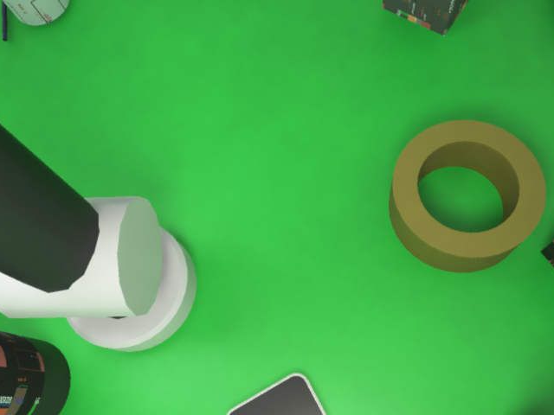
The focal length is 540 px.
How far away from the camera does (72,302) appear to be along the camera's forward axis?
1.098ft

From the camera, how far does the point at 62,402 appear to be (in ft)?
1.420

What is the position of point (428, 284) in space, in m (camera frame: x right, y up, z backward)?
(0.123, -0.062, -0.432)

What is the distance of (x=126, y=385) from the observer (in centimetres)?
43.6

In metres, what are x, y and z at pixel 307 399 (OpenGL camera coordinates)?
(0.023, -0.145, -0.406)

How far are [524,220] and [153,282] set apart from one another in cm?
27.2

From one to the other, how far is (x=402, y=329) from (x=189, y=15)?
37.7 centimetres

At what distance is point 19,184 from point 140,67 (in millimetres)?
321

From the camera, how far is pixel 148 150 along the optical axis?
50.9 centimetres

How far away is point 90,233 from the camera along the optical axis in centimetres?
31.7

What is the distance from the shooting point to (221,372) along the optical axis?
43.0 centimetres

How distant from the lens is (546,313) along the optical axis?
0.412 metres

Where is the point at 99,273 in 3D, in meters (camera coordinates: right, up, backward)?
(-0.105, -0.039, -0.324)

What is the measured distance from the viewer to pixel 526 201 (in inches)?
15.61

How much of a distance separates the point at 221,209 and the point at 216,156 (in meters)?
0.053

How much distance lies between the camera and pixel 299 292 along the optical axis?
44.4cm

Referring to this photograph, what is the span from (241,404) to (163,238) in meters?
0.144

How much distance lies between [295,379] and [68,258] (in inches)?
7.79
